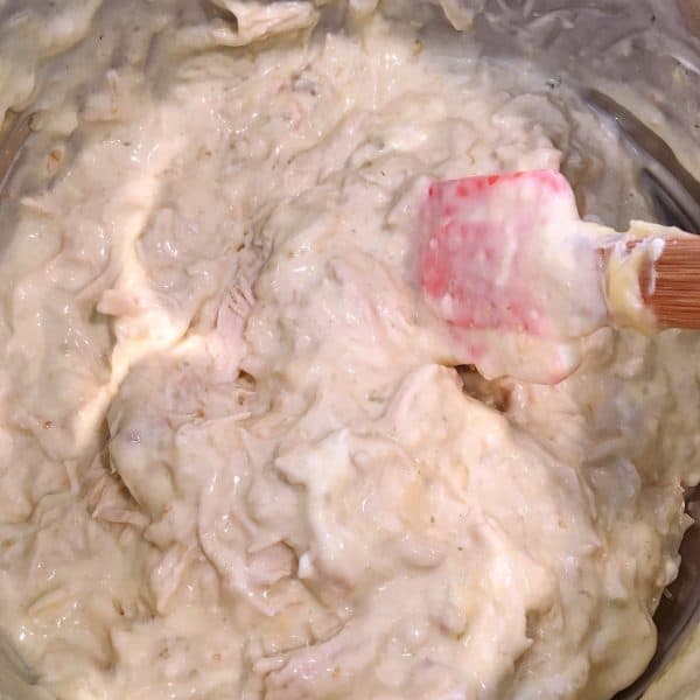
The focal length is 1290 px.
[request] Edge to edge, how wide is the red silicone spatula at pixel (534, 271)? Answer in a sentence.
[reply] Width-wise, the red silicone spatula at pixel (534, 271) comes in at 6.0 cm.
